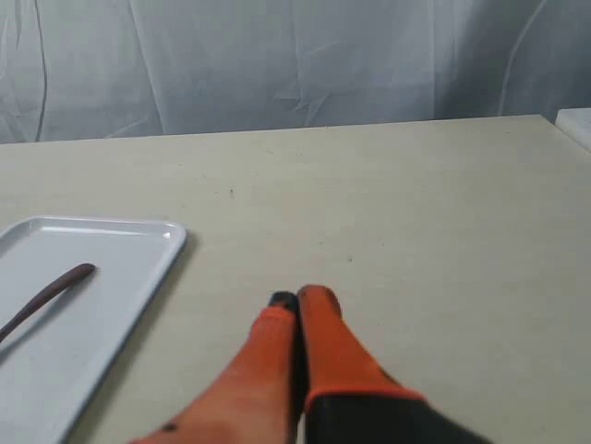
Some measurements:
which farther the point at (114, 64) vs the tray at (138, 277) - the point at (114, 64)
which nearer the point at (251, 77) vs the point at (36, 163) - the point at (36, 163)
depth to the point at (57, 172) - 60.7 cm
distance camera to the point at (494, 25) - 68.9 cm
